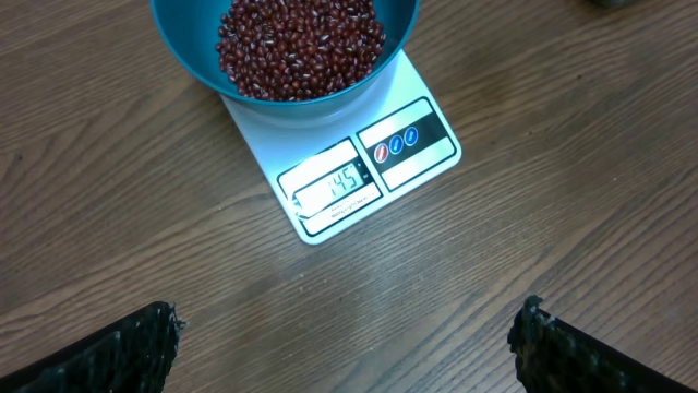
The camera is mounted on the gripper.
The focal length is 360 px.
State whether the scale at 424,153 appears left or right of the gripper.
right
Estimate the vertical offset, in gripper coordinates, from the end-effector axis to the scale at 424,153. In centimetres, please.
down by 2.5
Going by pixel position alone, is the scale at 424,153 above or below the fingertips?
above
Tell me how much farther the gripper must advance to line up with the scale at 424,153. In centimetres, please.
21.0
